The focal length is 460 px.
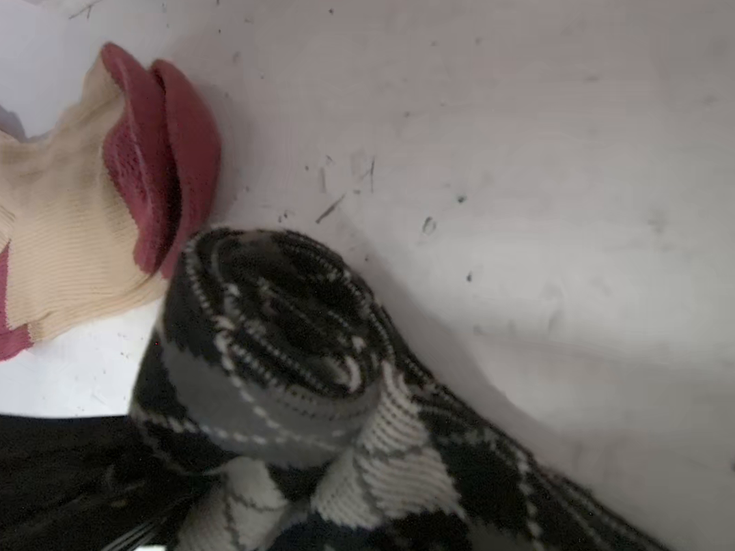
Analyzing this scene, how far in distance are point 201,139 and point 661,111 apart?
0.407ft

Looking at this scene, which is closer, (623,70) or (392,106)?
(623,70)

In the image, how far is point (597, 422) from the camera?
78 mm

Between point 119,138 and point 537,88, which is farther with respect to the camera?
point 119,138

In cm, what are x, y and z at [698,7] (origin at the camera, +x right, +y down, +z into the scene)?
(5.5, -4.1, 7.5)

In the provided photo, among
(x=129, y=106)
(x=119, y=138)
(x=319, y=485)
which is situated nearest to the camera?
(x=319, y=485)

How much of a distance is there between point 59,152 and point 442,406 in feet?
0.67

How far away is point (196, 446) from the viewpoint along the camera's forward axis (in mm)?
93

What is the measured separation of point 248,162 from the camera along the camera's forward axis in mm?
147

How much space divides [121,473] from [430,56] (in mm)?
109

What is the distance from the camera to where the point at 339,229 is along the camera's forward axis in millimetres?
121

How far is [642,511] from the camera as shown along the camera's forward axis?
0.238 ft

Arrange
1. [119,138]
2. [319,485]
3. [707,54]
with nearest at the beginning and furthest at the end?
[707,54] → [319,485] → [119,138]

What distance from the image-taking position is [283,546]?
0.10 meters

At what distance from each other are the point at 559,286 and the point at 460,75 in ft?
0.16

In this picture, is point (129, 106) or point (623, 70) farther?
point (129, 106)

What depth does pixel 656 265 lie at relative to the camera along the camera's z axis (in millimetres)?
75

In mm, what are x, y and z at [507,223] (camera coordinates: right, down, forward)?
(29, -10, 92)

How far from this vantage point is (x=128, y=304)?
180 millimetres

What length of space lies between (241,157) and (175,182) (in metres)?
0.02

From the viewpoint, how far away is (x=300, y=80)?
13.5 centimetres

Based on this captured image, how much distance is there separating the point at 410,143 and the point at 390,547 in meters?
0.08

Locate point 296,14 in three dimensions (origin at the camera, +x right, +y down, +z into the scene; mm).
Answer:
(-20, -69, 138)
